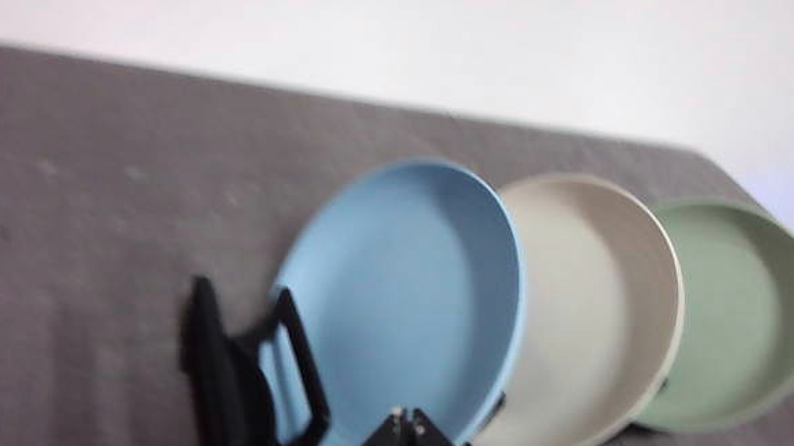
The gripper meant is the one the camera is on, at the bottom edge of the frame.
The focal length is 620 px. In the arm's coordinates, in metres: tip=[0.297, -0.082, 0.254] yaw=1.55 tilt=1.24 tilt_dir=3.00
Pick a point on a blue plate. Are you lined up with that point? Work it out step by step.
Blue plate: pixel (411, 284)
Where the gripper would land if lowered straight down: below the picture
Offset right in the picture ≈ 0.047 m
Offset up in the picture ≈ 0.222 m
Picture right, in the arm's axes = (cos(yaw), sin(yaw)) = (cos(1.55), sin(1.55)) = (0.021, 1.000)
Picture up, in the arm's axes = (-sin(yaw), cos(yaw)) = (-1.000, 0.021)
Move = offset right × picture right + offset up × picture up = 0.047 × (0.021, 1.000) + 0.222 × (-1.000, 0.021) = (-0.221, 0.052) m
Target = tip + move = (0.297, -0.082) + (-0.221, 0.052) = (0.076, -0.030) m
Length of the move = √((-0.221)² + 0.052²) = 0.227 m
Lined up (within 0.02 m)? 0.227 ≥ 0.02, so no
